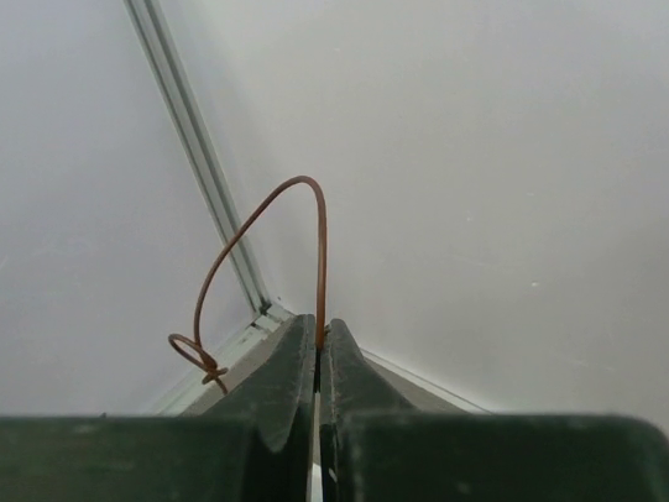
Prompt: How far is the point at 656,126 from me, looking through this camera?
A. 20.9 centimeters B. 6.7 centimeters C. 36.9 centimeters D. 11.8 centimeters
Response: C.

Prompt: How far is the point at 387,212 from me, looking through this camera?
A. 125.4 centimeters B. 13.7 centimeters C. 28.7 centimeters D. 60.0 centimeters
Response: D.

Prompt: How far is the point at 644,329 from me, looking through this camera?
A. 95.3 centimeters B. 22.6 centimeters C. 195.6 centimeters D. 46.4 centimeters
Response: D.

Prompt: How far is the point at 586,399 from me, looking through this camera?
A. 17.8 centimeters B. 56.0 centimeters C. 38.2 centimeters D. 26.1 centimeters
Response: B.

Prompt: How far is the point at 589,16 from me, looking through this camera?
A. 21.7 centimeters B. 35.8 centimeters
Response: B.

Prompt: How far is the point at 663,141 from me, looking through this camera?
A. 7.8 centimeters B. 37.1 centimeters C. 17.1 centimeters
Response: B.

